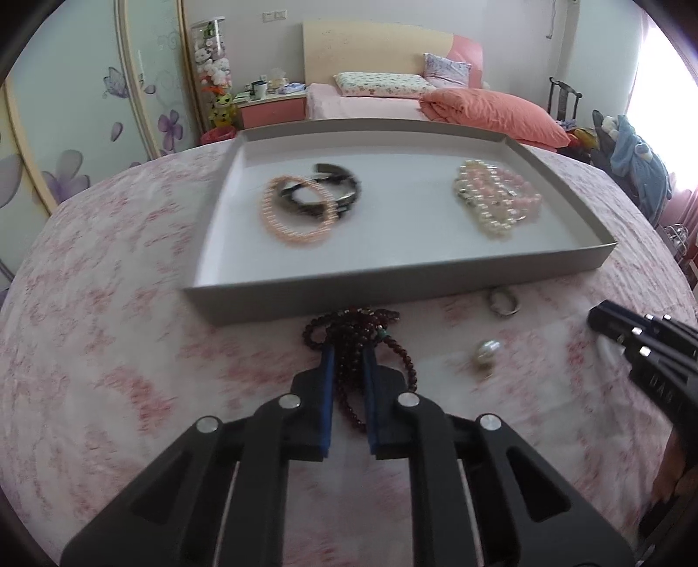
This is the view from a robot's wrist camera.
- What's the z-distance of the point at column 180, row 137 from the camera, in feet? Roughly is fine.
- 4 ft
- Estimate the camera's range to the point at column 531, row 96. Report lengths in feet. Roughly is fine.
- 6 ft
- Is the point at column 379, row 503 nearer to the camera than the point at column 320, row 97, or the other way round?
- The point at column 379, row 503
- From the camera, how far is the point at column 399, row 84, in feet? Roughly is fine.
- 5 ft
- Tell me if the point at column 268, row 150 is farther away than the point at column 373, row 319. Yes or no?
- Yes
